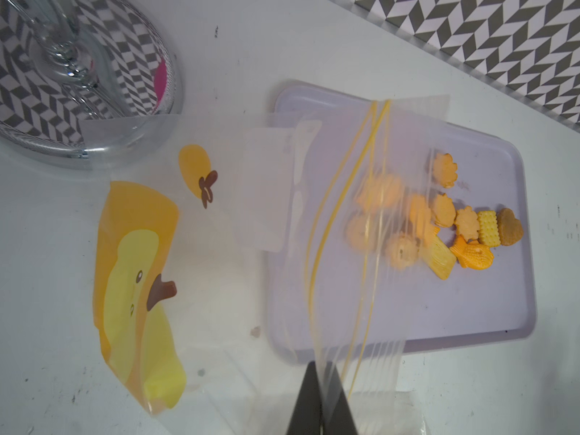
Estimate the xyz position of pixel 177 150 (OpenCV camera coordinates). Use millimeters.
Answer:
(-107, -59, 241)

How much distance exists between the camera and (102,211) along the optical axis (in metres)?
0.211

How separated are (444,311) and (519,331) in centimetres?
13.8

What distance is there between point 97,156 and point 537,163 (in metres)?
0.606

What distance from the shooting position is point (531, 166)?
38.5cm

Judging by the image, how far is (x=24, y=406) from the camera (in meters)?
0.179

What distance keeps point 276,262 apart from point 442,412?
259 millimetres

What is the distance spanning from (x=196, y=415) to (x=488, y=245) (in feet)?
1.262

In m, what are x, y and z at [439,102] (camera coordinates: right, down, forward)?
(0.219, -0.157, 0.349)

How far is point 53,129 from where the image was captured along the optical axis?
20.0 centimetres

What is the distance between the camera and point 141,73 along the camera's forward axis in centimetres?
22.3

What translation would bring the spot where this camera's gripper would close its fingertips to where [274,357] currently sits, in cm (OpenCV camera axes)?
(-2.0, 7.2, 13.6)

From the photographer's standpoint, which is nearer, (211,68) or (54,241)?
(54,241)

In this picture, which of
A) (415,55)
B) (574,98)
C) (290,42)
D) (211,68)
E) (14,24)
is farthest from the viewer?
(574,98)

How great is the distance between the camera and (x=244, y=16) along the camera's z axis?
0.925 ft

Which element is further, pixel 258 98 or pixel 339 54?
pixel 339 54

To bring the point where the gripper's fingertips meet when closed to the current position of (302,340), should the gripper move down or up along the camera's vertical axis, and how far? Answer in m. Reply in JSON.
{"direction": "down", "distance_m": 0.062}

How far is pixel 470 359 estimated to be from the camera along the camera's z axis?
290 mm

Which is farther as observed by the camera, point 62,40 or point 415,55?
point 415,55

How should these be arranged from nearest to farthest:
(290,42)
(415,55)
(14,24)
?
1. (14,24)
2. (290,42)
3. (415,55)

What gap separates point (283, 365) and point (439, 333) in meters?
0.196

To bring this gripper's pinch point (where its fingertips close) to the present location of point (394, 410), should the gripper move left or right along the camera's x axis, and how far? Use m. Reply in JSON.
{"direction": "right", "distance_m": 0.110}

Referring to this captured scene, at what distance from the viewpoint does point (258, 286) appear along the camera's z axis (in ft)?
0.777

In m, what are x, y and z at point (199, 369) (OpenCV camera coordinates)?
(-0.080, 0.127, 0.215)

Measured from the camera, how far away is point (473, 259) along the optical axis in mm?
298

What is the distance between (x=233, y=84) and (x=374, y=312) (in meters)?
0.282

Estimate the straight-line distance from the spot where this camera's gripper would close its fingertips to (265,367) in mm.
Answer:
157
